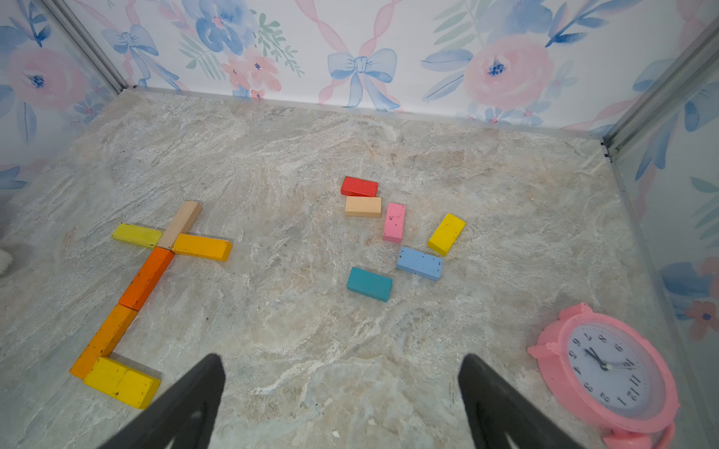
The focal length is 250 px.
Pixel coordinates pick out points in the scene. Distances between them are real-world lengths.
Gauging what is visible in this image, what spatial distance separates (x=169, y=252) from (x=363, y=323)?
32.1 cm

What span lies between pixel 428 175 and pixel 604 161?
31.7cm

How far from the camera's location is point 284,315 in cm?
35.4

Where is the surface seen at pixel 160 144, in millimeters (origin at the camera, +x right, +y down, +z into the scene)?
(-399, -161, 547)

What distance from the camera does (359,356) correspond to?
32.3cm

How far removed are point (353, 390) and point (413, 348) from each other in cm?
8.9

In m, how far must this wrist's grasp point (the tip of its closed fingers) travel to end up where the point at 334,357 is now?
0.254

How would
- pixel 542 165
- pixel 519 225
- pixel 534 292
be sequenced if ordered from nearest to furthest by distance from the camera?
pixel 534 292
pixel 519 225
pixel 542 165

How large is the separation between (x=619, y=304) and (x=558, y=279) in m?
0.071

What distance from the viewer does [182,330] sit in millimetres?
353

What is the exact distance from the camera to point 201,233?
1.410ft

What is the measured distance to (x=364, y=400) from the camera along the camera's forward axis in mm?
299

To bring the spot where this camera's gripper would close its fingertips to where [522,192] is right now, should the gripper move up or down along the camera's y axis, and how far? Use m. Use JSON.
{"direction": "up", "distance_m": 0.103}

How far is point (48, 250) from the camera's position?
43.3 cm

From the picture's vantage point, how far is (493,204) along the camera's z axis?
0.422 meters

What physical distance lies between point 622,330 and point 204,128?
0.758 m

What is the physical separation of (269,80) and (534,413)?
26.71 inches

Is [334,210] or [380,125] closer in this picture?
[334,210]

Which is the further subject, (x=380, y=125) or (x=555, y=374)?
(x=380, y=125)

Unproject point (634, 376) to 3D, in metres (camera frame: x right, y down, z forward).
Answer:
(0.318, 0.155, 0.275)

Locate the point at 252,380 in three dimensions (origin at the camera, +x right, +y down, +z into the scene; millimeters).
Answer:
(-115, 183, 317)

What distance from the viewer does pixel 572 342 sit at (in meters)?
0.291

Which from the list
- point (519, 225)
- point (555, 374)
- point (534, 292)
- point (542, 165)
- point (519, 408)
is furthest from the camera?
point (542, 165)

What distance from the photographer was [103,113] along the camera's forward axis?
619 millimetres

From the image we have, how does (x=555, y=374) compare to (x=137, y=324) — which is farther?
(x=137, y=324)

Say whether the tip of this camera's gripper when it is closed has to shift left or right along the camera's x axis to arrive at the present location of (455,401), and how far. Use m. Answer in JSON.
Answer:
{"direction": "right", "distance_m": 0.130}

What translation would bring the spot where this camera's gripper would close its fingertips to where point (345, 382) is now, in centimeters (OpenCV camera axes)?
(0.1, 13.1, 21.5)
